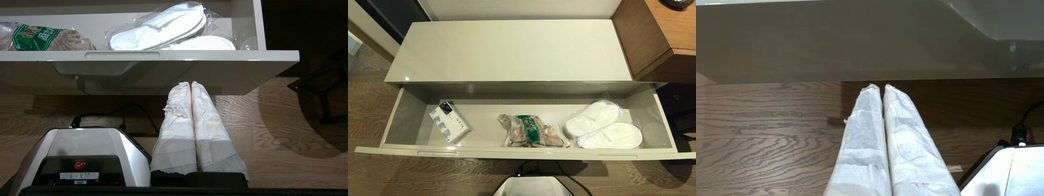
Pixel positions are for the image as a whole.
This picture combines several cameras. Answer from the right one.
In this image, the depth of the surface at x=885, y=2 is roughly 28.0 cm.
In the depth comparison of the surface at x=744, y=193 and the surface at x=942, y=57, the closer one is the surface at x=942, y=57.
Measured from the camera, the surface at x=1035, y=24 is 32.4 cm away.
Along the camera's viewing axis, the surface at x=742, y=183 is 82.0 cm out.
